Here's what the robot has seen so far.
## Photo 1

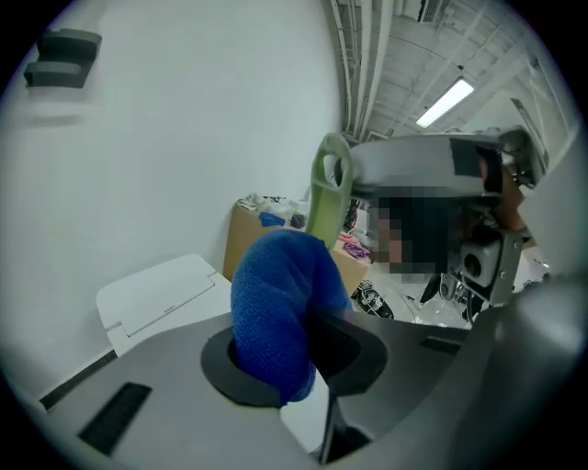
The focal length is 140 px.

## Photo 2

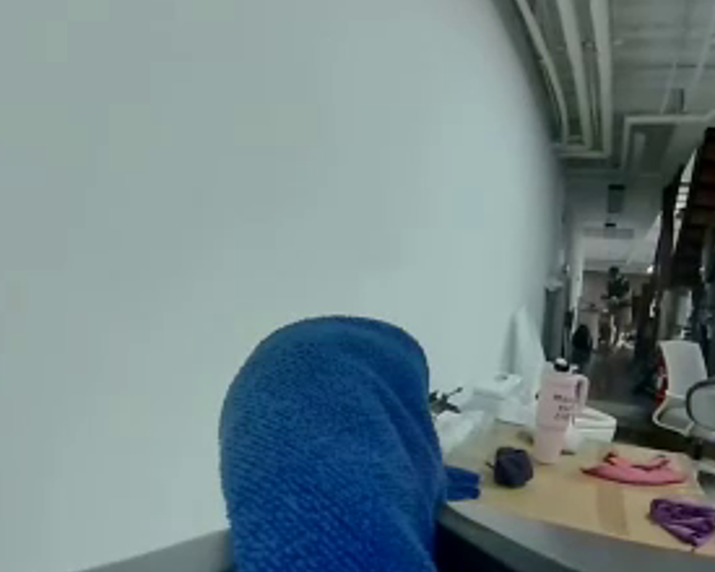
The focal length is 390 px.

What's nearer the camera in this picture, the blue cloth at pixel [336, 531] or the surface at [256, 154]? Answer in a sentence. The nearer to the camera, of the blue cloth at pixel [336, 531] and the surface at [256, 154], is the blue cloth at pixel [336, 531].
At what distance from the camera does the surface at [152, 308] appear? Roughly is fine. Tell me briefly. The camera depth at the surface at [152, 308] is 46 cm.
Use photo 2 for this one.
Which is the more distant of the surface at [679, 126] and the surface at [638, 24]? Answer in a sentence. Of the surface at [679, 126] and the surface at [638, 24], the one sitting further away is the surface at [679, 126].
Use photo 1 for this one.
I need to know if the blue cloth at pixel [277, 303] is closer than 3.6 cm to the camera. Nope.
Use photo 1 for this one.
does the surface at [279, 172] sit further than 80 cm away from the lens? Yep.
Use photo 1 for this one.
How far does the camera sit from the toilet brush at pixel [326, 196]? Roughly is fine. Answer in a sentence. In camera coordinates, the toilet brush at pixel [326, 196] has a depth of 8 cm.
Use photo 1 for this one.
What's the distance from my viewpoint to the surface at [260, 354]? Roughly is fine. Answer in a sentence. The camera is separated from the surface at [260, 354] by 5 cm.
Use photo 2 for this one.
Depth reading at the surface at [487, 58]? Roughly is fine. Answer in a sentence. From where the picture was taken, the surface at [487, 58] is about 140 cm away.
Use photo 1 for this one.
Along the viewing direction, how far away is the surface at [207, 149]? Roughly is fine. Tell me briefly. The surface at [207, 149] sits 44 cm from the camera.
